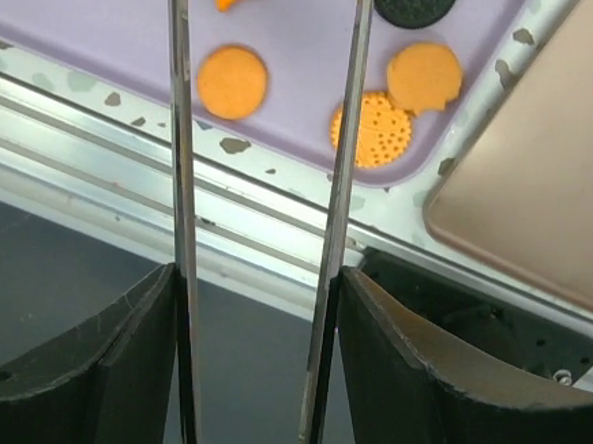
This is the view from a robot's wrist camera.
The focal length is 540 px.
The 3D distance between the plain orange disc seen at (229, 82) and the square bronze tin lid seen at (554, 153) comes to 206 mm.
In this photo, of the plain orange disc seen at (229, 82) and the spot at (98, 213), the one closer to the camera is the plain orange disc seen at (229, 82).
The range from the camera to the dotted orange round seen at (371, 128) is 322 mm.
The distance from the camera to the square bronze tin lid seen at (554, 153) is 342 mm.
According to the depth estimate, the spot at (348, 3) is 295 mm from the camera.
